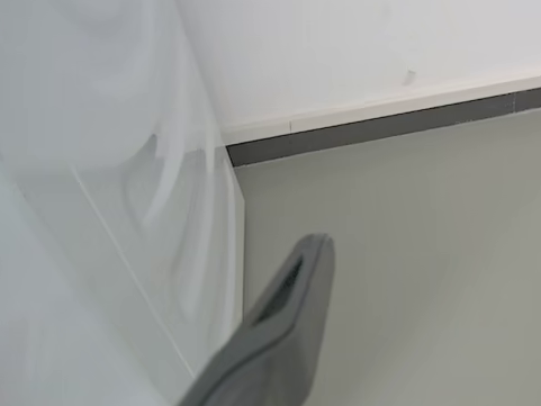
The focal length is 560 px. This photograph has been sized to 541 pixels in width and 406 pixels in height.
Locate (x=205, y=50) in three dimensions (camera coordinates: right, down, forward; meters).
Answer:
(-0.093, -0.230, 0.901)

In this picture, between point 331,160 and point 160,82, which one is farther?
point 331,160

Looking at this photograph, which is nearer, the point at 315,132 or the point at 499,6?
the point at 499,6

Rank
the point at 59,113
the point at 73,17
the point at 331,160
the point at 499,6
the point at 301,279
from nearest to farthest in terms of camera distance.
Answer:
the point at 301,279 < the point at 59,113 < the point at 73,17 < the point at 499,6 < the point at 331,160

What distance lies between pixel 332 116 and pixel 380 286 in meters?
0.35

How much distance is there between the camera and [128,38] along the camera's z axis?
1.788 feet

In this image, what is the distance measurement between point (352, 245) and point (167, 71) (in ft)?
1.07

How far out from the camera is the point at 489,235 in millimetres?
734

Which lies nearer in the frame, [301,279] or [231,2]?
[301,279]

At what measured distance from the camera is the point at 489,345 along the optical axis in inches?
23.65

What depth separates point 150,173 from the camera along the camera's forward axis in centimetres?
52.0

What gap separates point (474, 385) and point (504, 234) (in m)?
0.24

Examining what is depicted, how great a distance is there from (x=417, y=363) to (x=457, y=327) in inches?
2.64

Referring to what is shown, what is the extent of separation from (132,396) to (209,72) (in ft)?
1.99

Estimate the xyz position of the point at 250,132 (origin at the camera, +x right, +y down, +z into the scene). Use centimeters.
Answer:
(-3.1, -11.9, 97.2)

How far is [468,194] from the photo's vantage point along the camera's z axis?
811 millimetres

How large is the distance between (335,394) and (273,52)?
1.741 ft

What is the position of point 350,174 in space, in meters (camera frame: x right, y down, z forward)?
(0.128, -0.049, 0.924)

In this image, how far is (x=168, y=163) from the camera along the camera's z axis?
575mm

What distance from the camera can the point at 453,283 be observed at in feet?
2.25

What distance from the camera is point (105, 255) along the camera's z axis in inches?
15.41

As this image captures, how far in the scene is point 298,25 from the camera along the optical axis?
2.861ft

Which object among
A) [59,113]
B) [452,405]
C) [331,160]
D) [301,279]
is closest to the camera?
[301,279]
